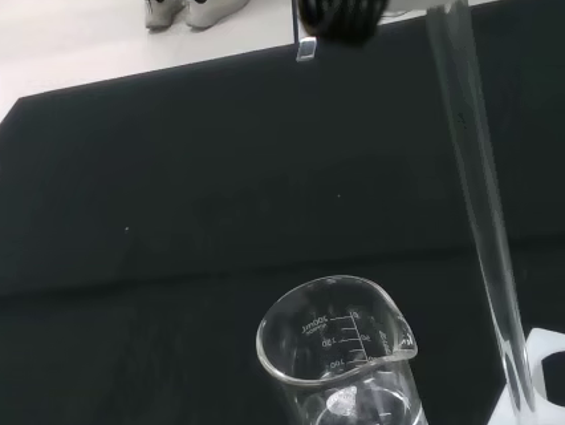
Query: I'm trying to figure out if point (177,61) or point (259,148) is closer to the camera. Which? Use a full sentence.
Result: In this photo, of point (177,61) and point (259,148), the one closer to the camera is point (259,148).
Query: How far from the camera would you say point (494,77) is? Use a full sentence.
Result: Point (494,77) lies at roughly 683 mm from the camera.
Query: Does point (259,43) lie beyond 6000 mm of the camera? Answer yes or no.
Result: no
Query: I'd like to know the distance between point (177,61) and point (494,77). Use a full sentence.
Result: The real-world distance between point (177,61) and point (494,77) is approximately 2165 mm.
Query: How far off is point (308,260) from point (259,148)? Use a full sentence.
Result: Measured in 3D, the distance from point (259,148) to point (308,260) is 167 mm.
